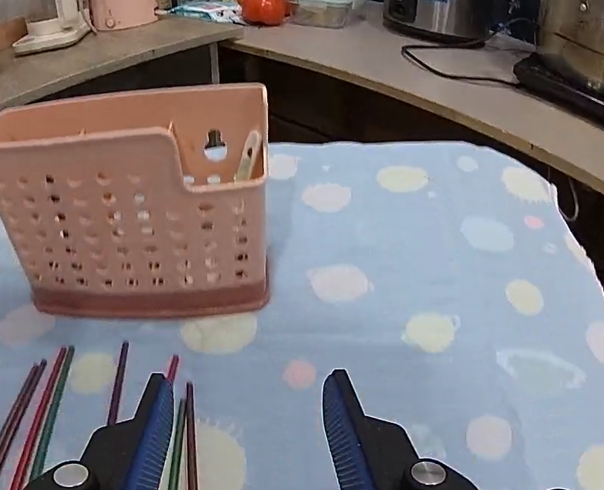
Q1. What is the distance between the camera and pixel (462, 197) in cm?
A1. 42 cm.

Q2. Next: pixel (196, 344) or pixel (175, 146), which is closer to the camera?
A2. Pixel (175, 146).

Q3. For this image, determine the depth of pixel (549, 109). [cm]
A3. 65 cm.

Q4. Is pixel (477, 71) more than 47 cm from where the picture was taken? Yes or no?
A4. Yes.

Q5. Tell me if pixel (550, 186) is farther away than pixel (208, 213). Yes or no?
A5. Yes.

